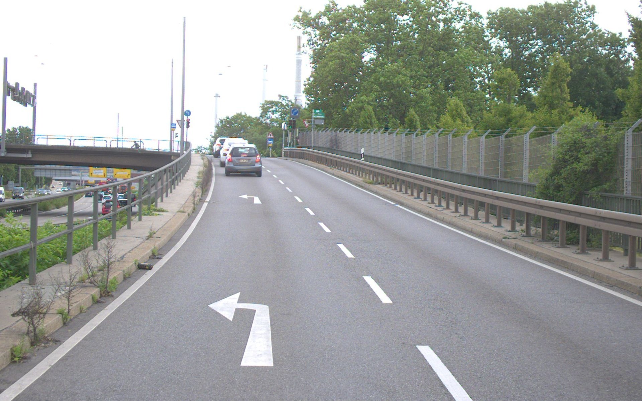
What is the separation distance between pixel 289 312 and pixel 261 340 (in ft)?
6.31

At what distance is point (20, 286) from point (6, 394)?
23.1ft

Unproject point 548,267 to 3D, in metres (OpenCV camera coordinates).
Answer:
(3.65, 1.13, 18.23)

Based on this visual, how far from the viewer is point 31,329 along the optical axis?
9.96 m

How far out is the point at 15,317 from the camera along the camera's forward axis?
1060 cm

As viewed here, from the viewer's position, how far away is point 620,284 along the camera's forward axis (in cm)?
1550

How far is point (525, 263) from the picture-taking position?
19000 millimetres

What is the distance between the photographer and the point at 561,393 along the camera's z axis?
324 inches

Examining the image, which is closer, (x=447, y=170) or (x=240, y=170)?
(x=447, y=170)

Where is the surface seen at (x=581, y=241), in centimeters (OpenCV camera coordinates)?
(488, 83, 2126)

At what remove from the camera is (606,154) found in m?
20.8

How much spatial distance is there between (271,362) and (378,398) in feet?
5.13

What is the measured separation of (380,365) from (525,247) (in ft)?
41.5

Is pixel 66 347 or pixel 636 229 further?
pixel 636 229

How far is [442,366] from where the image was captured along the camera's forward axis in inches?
367

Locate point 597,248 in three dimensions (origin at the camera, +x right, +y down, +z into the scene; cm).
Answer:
(491, 92, 2019)

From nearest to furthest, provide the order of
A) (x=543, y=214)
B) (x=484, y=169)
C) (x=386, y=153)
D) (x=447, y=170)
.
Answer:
(x=543, y=214), (x=484, y=169), (x=447, y=170), (x=386, y=153)

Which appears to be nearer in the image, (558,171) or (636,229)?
(636,229)

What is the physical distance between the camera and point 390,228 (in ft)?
87.6

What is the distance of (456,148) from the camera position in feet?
125

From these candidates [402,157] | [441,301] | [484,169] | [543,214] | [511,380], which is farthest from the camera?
[402,157]

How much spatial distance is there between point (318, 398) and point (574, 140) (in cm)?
1604

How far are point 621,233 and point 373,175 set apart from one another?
1251 inches
